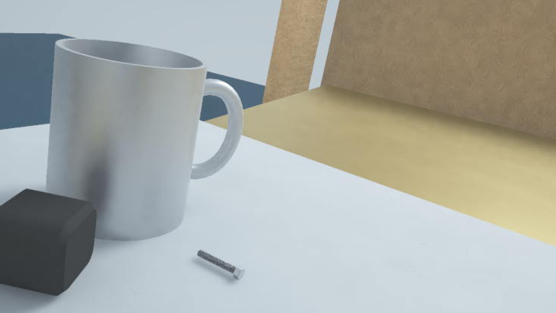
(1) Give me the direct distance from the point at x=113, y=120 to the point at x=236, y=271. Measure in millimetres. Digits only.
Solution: 97
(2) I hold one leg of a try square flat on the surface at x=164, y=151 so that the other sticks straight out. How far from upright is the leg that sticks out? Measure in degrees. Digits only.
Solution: 90
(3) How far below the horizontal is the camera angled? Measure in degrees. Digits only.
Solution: 17
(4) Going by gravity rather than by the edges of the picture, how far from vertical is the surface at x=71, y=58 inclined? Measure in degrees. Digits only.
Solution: 0
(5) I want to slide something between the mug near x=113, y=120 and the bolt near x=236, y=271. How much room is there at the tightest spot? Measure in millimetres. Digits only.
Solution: 28
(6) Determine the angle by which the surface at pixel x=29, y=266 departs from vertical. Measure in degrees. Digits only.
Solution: 0
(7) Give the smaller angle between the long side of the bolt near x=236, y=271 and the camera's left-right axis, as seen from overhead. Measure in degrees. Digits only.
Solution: 28
